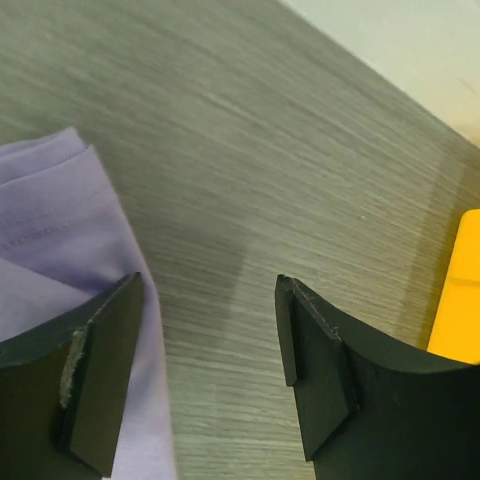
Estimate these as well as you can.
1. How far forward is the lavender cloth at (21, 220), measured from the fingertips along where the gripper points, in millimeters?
9
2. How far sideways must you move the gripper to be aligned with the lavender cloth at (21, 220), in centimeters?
6.4 left
